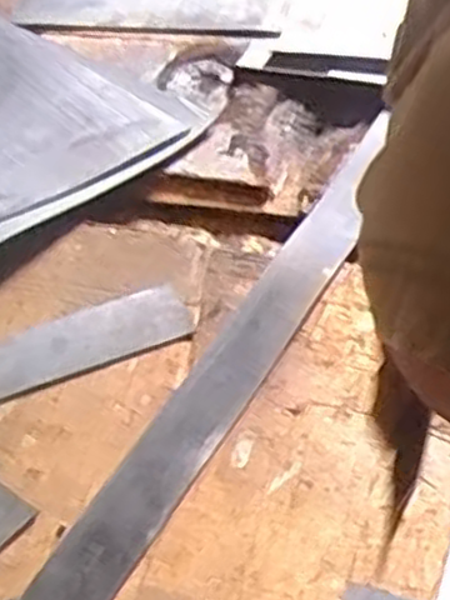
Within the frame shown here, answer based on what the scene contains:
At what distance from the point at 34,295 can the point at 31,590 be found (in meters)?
0.240

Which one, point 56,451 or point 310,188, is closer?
point 56,451

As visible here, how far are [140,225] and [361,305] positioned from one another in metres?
0.200

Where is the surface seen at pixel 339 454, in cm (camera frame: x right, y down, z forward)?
(7.4, 10.0, 55.6)

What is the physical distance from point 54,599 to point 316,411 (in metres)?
0.205

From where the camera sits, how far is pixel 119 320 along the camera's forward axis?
0.645 meters

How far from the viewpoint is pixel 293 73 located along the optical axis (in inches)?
33.18

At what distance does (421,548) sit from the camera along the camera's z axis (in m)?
0.504

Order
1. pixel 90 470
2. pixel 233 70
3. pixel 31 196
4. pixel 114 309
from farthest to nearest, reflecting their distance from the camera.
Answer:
pixel 233 70
pixel 31 196
pixel 114 309
pixel 90 470

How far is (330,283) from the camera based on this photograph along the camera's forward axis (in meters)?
0.659

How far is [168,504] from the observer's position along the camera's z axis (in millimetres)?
535

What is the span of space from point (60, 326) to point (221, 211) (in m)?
0.183

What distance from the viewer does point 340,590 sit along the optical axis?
489 millimetres

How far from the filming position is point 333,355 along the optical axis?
2.028 feet

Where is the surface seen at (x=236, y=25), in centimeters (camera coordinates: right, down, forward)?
(1.3, -27.5, 91.8)

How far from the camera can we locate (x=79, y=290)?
0.672 m

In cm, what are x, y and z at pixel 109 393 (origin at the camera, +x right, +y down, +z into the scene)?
(-7.9, 6.4, 60.4)

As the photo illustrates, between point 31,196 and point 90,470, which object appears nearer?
point 90,470

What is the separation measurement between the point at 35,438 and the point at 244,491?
14.4cm

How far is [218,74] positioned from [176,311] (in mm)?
315

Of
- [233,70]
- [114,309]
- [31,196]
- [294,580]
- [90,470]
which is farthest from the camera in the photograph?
[233,70]

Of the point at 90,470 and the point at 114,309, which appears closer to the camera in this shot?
the point at 90,470

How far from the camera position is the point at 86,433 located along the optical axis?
58.3 centimetres
